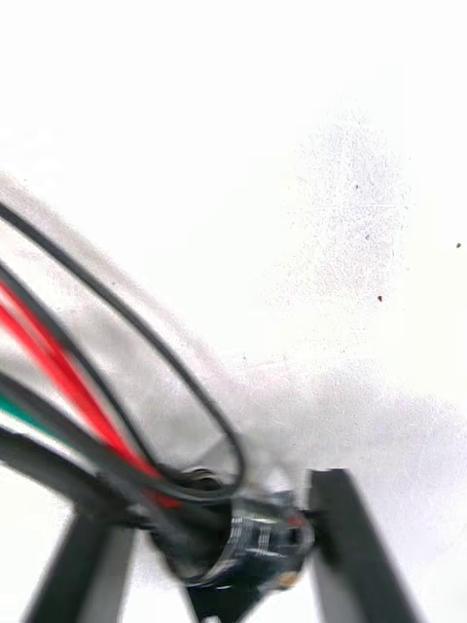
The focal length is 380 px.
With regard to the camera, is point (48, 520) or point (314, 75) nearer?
point (314, 75)

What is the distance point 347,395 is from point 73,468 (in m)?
0.068

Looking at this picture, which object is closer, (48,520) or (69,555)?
(69,555)

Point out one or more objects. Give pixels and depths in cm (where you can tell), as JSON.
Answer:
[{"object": "round metal socket", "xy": [249, 545], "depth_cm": 8.4}, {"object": "wire harness", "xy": [108, 428]}]

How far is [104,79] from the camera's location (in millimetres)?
68

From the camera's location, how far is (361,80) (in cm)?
7.5

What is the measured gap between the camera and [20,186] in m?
0.072

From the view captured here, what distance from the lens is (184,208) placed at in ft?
0.255

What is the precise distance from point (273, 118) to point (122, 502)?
0.284 feet

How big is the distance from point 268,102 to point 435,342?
0.072 metres

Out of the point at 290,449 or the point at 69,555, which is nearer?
the point at 69,555

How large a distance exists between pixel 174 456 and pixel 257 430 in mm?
22

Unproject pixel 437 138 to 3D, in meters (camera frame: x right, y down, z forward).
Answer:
(0.045, -0.037, 0.081)

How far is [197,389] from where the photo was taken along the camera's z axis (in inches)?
3.57

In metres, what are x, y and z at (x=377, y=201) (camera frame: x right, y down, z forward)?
(0.032, -0.024, 0.084)

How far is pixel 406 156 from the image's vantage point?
0.267 ft

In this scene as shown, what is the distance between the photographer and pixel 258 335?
90 millimetres

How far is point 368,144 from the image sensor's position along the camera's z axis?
79 millimetres
